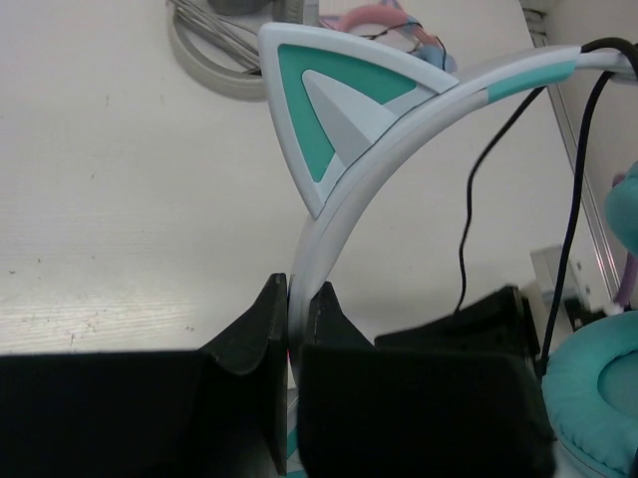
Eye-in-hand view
Which sits further from the lens, pixel 469,17 or the cat ear at 324,109? Probably pixel 469,17.
Compare the depth of pixel 330,243 and pixel 203,269; which is closer to the camera? Pixel 330,243, it seems.
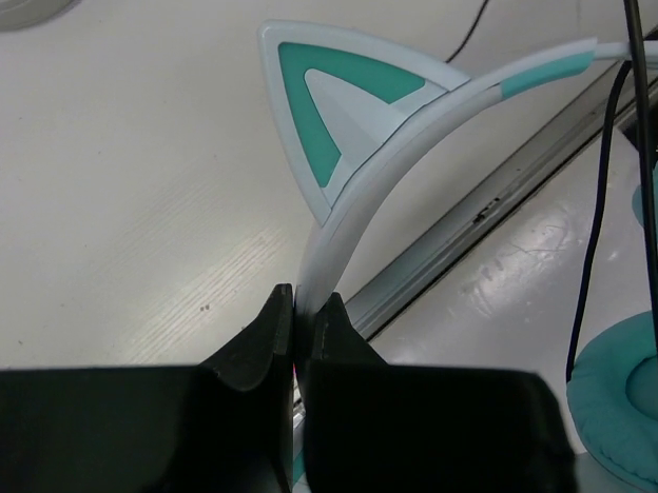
Which sits further from the lens, the pale headband at 411,132 or pixel 148,243? Probably pixel 148,243.
Compare the depth of pixel 88,23 and the teal cat ear at 337,111; which is closer to the camera? The teal cat ear at 337,111, it seems.
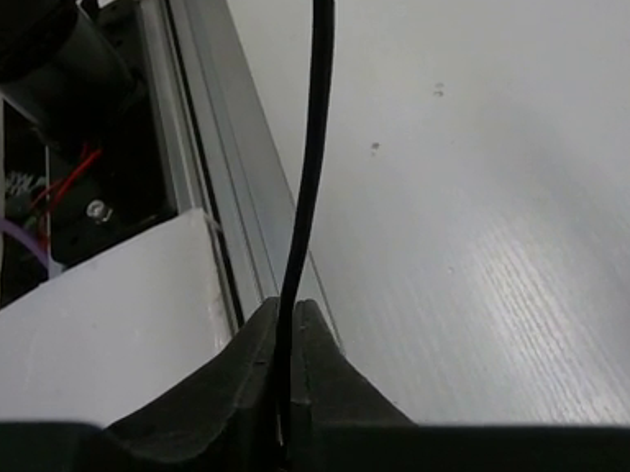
Which sits further from the lens, pixel 222,254 or pixel 386,302? Probably pixel 222,254.
Compare the depth of pixel 619,233 and pixel 31,305; which is closer to the camera? Pixel 619,233, it seems.
